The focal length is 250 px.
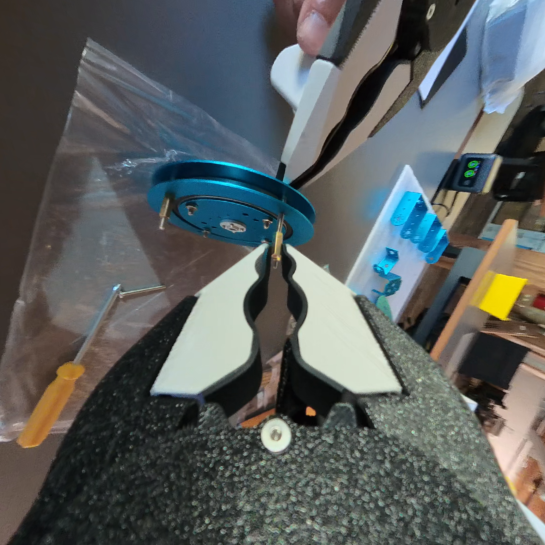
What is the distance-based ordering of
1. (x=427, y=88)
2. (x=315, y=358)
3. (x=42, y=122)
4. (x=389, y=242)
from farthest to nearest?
(x=389, y=242) > (x=427, y=88) > (x=42, y=122) > (x=315, y=358)

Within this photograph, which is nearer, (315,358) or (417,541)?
(417,541)

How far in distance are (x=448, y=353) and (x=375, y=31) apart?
141.0cm

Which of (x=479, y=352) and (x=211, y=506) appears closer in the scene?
(x=211, y=506)

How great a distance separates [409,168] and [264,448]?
1.555 ft

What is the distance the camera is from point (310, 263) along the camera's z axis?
0.11 m

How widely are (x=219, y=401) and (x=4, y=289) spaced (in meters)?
0.20

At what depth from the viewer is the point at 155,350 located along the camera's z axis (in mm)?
75

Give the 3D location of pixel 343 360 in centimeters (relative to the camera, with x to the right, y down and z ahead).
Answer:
(2.0, 2.5, 7.0)

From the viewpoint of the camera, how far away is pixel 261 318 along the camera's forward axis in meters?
0.34

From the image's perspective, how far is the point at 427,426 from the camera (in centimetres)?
5.6

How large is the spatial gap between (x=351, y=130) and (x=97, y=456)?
0.17m

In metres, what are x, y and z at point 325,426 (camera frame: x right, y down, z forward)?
(0.012, 0.034, 0.056)

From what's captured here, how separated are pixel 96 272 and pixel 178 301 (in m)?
0.07

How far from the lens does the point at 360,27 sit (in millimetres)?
109

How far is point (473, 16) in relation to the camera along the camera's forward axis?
37.1cm

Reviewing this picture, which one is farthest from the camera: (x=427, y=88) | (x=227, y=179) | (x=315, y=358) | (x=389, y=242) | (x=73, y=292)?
(x=389, y=242)

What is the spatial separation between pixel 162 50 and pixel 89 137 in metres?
0.08

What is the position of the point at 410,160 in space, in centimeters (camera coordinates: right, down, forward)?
(22.8, -18.5, 41.3)

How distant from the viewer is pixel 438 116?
1.366ft

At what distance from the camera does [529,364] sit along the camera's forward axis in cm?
468.5

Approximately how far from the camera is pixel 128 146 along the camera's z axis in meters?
0.19

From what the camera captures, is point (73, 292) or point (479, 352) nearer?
point (73, 292)
